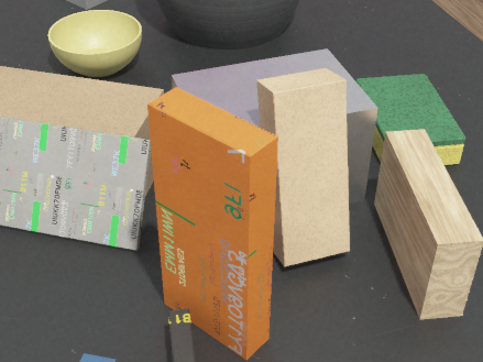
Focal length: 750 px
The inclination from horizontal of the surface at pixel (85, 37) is 53 deg.
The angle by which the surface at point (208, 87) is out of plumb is 90 deg.
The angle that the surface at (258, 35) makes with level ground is 66 deg.
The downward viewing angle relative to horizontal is 39 deg.
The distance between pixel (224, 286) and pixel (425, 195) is 134 millimetres.
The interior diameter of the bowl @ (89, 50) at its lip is 78 millimetres.
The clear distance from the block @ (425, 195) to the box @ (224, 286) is 93 millimetres.
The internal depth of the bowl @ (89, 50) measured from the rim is 30 millimetres.
